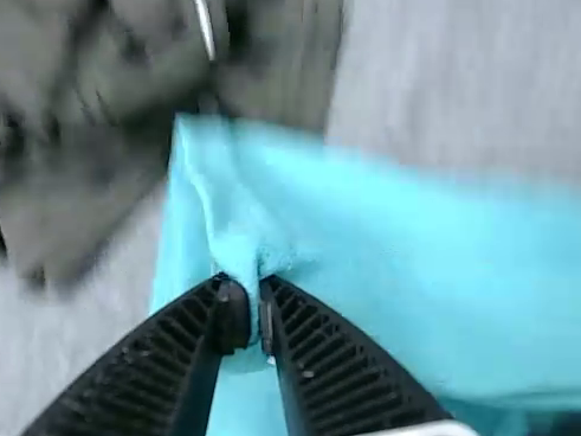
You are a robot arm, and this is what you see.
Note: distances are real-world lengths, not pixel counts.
[request] What distance separates the spot at pixel (517, 72) from the spot at pixel (286, 351)?
[reply] roughly 17.2cm
[request] what depth is the spot at pixel (286, 351) at
[reply] Depth: 10.3cm.
[request] In this picture, how far from the camera is the spot at pixel (317, 20)?
[reply] That's 22.8cm.
[request] Camera-to-spot at pixel (147, 287) range?
[reply] 21.3cm or so.
[request] How far away from the viewer does the spot at pixel (131, 311) sit?
[reply] About 21.2cm.
[request] How far apart are the spot at pixel (295, 103) and the spot at pixel (317, 20) in real space, point to point?
[reply] approx 3.8cm
[request] Can you tell how far the spot at pixel (295, 103) is from the camera?
[reply] Maybe 22.2cm.
